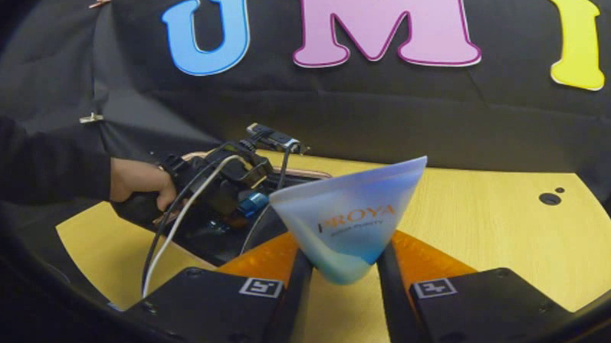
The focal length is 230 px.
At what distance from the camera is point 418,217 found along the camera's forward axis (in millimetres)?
368

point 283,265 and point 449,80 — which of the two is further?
point 449,80

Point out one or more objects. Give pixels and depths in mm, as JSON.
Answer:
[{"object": "soft tube", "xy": [350, 217], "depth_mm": 93}, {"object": "worktop", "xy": [504, 224], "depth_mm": 279}]

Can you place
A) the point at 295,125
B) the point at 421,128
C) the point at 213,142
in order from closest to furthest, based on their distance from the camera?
the point at 421,128
the point at 295,125
the point at 213,142

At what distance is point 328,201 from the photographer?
9.0cm

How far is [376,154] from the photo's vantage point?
0.541 metres

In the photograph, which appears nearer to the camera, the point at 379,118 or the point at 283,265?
the point at 283,265

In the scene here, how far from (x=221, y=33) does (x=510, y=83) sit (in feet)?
2.265

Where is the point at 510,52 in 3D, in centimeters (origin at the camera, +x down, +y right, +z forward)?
(-24.9, 37.4, 23.6)

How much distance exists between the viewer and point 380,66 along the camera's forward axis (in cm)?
38.6

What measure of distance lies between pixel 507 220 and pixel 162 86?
3.391 ft

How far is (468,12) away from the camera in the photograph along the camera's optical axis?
229 mm

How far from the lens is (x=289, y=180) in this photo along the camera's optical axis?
1.519 ft

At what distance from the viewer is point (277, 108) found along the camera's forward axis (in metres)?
0.560

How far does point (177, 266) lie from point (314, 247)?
37.4 cm

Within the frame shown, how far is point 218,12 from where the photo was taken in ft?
1.386

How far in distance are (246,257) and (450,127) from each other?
0.474 meters

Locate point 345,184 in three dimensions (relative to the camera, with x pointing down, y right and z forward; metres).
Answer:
(0.005, 0.015, 0.087)
